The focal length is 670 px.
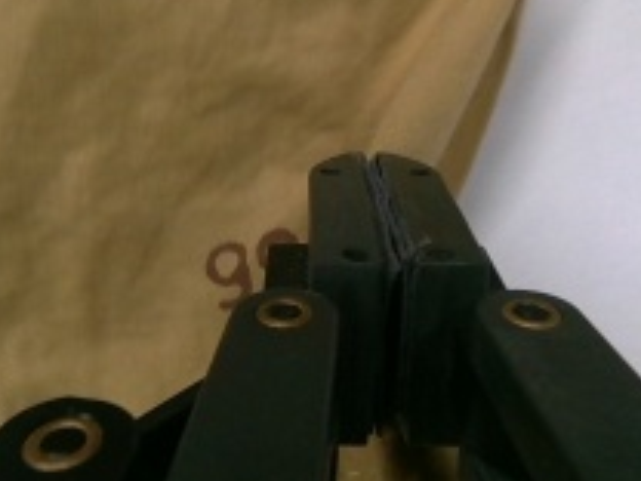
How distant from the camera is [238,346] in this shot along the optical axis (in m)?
0.07

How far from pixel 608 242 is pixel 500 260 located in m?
0.02

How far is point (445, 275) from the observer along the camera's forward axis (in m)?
0.08

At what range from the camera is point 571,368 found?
0.07 metres

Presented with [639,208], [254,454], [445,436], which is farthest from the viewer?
[639,208]

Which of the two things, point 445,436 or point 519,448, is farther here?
point 445,436

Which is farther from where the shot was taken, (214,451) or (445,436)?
(445,436)

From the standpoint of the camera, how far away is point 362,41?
0.14m

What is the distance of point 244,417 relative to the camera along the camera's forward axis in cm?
5.9

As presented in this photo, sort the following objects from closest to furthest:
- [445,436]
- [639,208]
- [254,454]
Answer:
[254,454], [445,436], [639,208]

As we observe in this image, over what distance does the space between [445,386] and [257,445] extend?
1.38 inches

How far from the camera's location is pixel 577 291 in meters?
0.13

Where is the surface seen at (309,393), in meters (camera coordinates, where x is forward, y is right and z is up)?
(0.062, -0.001, -0.014)

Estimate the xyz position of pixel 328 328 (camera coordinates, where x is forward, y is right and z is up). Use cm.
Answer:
(7.2, 0.1, -0.9)

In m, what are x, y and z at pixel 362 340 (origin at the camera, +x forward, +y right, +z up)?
(0.084, 0.005, -0.012)

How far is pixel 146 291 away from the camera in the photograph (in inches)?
5.21

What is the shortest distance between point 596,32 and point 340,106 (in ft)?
0.21

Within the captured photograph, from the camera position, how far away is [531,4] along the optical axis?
6.13 inches

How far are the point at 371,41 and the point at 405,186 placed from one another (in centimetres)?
5.5

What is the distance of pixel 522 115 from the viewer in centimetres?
14.4

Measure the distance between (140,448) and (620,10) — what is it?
14.4cm

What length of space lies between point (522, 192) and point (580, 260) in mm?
18
